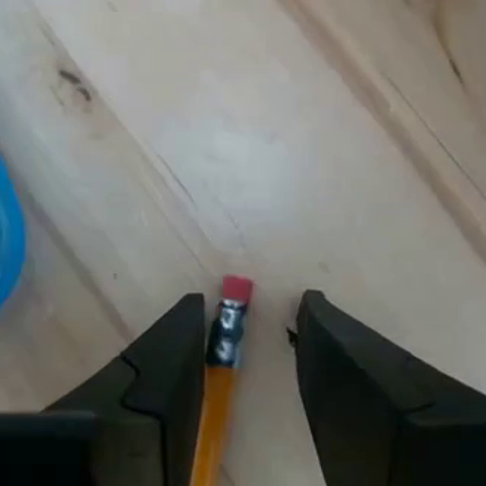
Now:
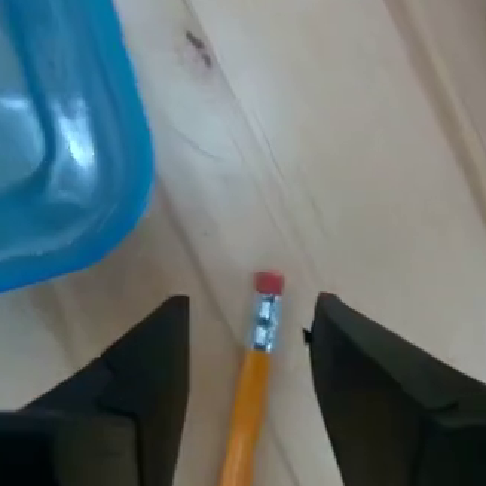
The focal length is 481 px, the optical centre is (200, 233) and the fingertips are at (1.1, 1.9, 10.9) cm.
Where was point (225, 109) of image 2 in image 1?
[114, 142]
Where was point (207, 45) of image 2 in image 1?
[83, 79]
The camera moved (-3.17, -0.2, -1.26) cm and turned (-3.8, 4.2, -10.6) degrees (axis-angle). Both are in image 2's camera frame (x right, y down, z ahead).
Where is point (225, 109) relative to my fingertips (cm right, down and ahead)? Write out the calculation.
Match in image 1: (114, 142)
Lens distortion: small
With the camera's turn undone = (114, 142) rotated by (3.8, -4.2, 10.6) degrees = (97, 89)
Shift in x = 97 - 225 = -128 px
Pixels from centre = 97 - 200 = -103 px
Depth = (focal length × move right - pixels from centre × move ahead) / shift = (481 × (-3.17) - (-103) × (-1.26)) / (-128) = (-1524.77 - 129.78) / (-128) = -1654.55 / (-128) = 12.9 cm
Right of the camera = (x - centre x) × depth / focal length = (225 - 200) × 12.9 / 481 = 0.7 cm
Down from the camera = (y - centre y) × depth / focal length = (109 - 233) × 12.9 / 481 = -3.3 cm
From the fingertips = (right, down, depth) - fingertips = (0.7, -3.3, 12.9) - (1.1, 1.9, 10.9) = (-0.4, -5.2, 2.0) cm
Between the fingers? no
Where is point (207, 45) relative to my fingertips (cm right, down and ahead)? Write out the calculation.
Match in image 1: (83, 79)
Lens distortion: small
With the camera's turn undone = (83, 79) rotated by (3.8, -4.2, 10.6) degrees = (77, 17)
Shift in x = 77 - 207 = -130 px
Pixels from centre = 77 - 200 = -123 px
Depth = (focal length × move right - pixels from centre × move ahead) / shift = (481 × (-3.17) - (-123) × (-1.26)) / (-130) = (-1524.77 - 154.98) / (-130) = -1679.75 / (-130) = 12.9 cm
Right of the camera = (x - centre x) × depth / focal length = (207 - 200) × 12.9 / 481 = 0.2 cm
Down from the camera = (y - centre y) × depth / focal length = (45 - 233) × 12.9 / 481 = -5.0 cm
From the fingertips = (right, down, depth) - fingertips = (0.2, -5.0, 12.9) - (1.1, 1.9, 10.9) = (-0.9, -6.9, 2.0) cm
Between the fingers? no
